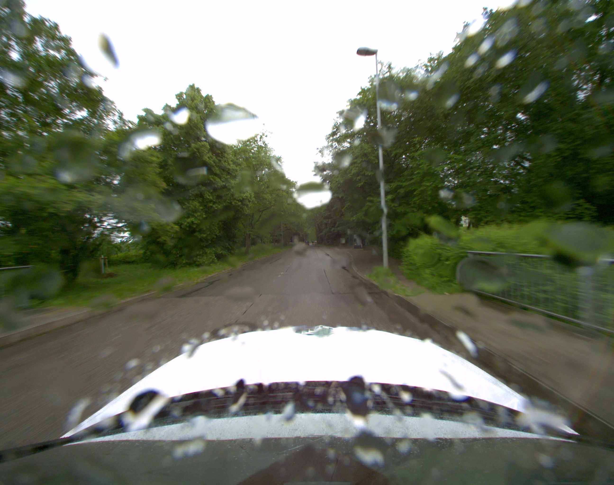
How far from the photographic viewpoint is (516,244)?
4.87 m

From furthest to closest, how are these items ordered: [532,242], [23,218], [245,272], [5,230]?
1. [245,272]
2. [5,230]
3. [23,218]
4. [532,242]

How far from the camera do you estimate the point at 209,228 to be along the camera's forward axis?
16785 millimetres

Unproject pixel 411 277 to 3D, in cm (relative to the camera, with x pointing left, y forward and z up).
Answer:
(-346, 790, -124)

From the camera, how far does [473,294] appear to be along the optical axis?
5.17m

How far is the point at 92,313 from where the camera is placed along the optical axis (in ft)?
17.3

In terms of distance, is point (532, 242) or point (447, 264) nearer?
point (532, 242)

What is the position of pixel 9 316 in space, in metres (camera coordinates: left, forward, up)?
(7.24, 5.51, -1.77)

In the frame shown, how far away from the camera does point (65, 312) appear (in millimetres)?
5351

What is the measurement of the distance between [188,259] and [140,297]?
8.83 metres

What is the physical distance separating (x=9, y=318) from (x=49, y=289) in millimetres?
1219

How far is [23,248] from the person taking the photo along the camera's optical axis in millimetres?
6012

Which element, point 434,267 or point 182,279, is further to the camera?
point 182,279

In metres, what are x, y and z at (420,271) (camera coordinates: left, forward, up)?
(-3.35, 7.04, -0.92)

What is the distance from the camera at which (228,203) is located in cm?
1662

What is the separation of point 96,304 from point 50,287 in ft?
4.86

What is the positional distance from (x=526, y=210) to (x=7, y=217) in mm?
17702

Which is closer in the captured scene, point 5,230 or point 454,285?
point 454,285

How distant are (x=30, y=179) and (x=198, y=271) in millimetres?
6801

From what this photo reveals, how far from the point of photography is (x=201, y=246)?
1574 cm

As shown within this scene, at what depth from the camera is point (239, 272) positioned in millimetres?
12654

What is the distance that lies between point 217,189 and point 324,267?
31.7 ft

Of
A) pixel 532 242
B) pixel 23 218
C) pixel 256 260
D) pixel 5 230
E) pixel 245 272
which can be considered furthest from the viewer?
pixel 256 260
